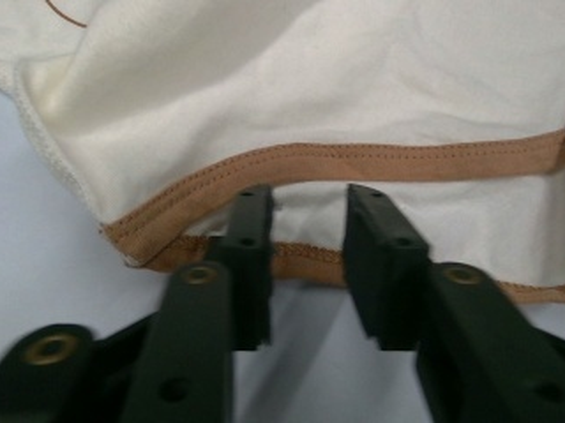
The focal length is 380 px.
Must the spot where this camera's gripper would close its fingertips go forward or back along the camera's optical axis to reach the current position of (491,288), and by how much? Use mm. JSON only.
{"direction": "back", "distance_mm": 45}

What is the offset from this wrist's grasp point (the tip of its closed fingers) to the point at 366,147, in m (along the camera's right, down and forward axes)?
(0.018, -0.023, 0.015)

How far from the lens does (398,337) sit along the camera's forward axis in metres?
0.075

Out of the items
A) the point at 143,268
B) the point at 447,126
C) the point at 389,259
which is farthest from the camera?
the point at 447,126

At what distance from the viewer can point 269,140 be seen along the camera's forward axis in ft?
0.416

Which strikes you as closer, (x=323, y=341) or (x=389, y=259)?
(x=389, y=259)

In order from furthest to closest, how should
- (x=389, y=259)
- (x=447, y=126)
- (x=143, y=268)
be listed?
(x=447, y=126) > (x=143, y=268) > (x=389, y=259)

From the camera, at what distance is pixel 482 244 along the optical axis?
11.9cm

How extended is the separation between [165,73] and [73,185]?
4.6cm

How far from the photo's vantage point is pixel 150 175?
105mm

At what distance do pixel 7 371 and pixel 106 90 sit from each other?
78 millimetres

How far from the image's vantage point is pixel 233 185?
0.341ft

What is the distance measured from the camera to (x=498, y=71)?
147 millimetres

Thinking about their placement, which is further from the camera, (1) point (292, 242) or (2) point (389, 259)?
(1) point (292, 242)

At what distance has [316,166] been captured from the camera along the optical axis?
111mm

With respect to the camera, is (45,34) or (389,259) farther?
(45,34)

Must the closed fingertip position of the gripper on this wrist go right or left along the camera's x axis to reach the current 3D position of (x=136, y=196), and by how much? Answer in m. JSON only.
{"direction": "left", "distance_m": 0.048}

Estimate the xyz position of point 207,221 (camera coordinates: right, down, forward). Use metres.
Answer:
(-0.020, 0.003, 0.102)

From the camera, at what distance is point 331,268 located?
0.110 m

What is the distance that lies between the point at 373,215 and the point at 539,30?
13.6 cm

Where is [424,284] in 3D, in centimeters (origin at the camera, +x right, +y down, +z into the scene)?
(2.7, 1.4, 7.2)

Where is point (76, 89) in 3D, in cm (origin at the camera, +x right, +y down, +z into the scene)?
(-5.7, -3.4, 10.4)

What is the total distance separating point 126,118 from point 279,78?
0.055 metres

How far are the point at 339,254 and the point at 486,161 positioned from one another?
0.207ft

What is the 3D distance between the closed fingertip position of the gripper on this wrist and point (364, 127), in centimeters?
4.1

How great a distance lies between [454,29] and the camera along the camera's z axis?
153 millimetres

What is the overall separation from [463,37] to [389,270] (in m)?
0.124
